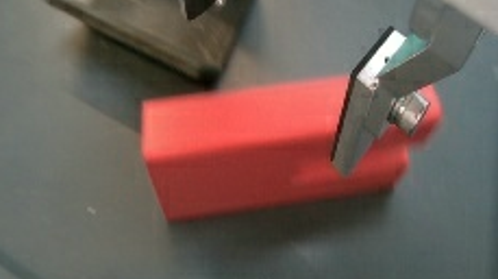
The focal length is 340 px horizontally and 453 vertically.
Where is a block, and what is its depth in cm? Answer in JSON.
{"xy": [264, 147], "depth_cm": 16.7}
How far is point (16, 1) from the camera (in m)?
0.281
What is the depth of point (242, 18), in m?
0.272
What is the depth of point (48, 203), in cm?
21.3
